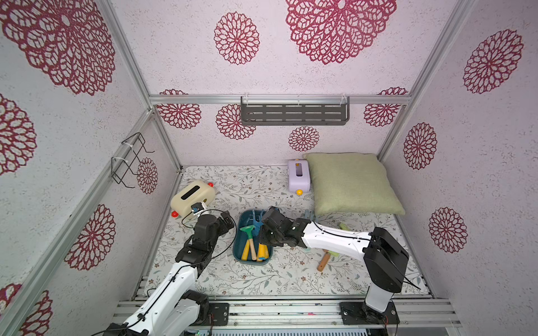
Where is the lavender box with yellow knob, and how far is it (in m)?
(299, 177), 1.062 m
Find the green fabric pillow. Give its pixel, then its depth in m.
(342, 184), 0.985 m
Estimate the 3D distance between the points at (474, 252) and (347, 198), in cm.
44.6
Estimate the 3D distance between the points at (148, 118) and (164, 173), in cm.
31.3
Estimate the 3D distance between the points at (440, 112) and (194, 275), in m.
1.055
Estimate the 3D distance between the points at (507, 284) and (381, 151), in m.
0.758
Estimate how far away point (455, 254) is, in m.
0.760
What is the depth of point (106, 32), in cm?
72.2
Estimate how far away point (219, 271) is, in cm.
86.0
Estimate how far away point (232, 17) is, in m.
0.733
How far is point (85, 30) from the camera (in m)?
0.640
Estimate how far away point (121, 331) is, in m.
0.403
